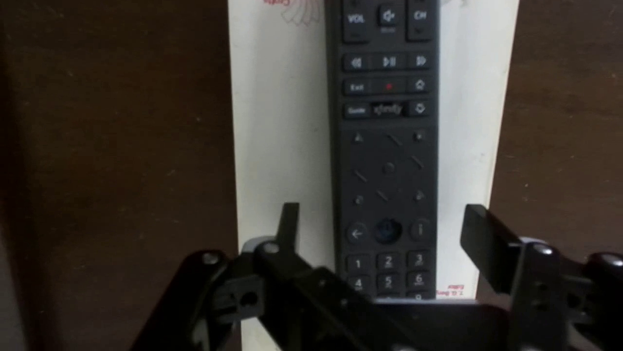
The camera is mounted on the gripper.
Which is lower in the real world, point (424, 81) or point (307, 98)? Point (307, 98)
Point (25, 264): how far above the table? 0.0 inches
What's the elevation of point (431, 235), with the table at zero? 1.1 inches
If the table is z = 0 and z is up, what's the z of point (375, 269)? 1.1 inches
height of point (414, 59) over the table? 1.0 inches
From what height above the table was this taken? 6.7 inches
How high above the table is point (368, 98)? 1.0 inches
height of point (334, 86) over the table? 0.9 inches
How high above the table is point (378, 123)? 1.0 inches
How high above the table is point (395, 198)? 1.1 inches
